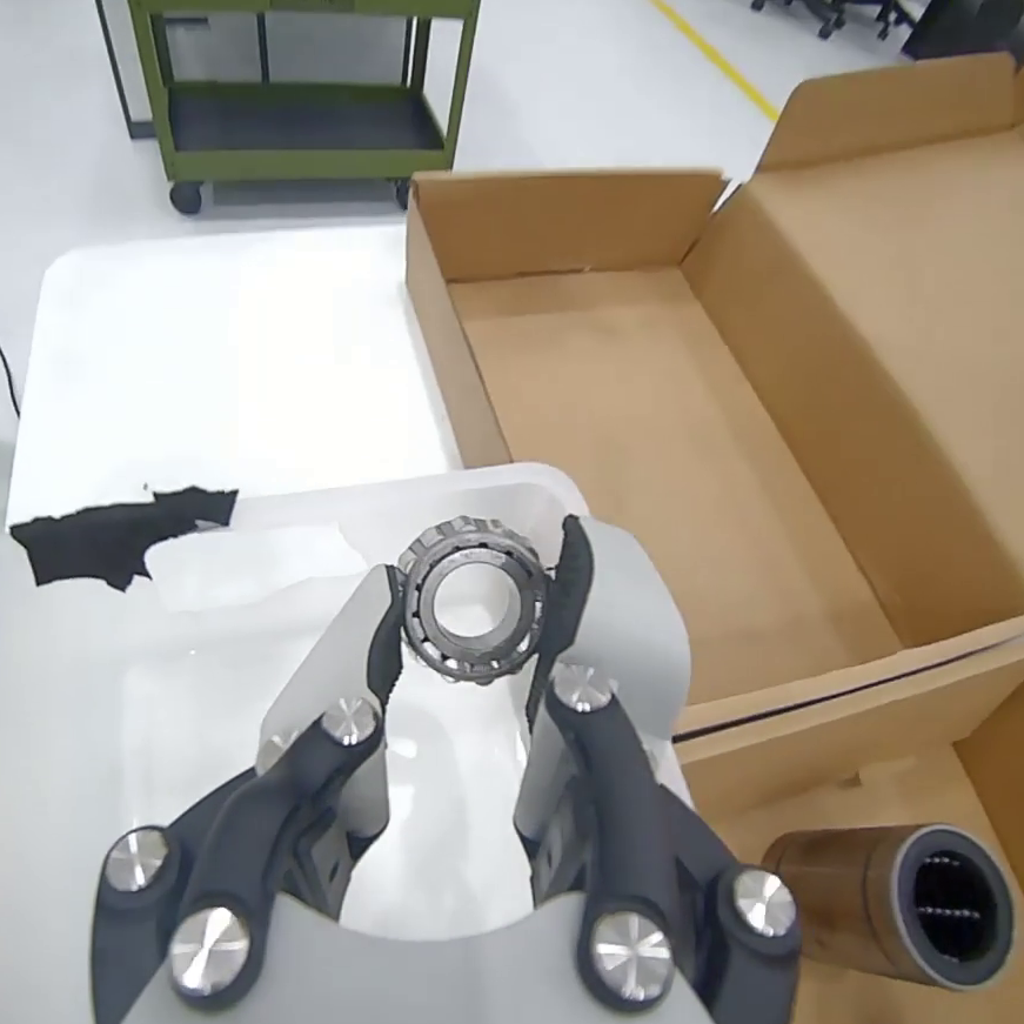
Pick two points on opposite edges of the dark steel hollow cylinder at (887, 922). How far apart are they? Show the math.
Actual span: about 4.7 cm
Opposite edges: (887, 827), (887, 976)
Apparent span = 976 - 827 = 149 px
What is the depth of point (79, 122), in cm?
135.2
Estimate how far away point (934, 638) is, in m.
0.262
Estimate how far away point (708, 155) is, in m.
1.581
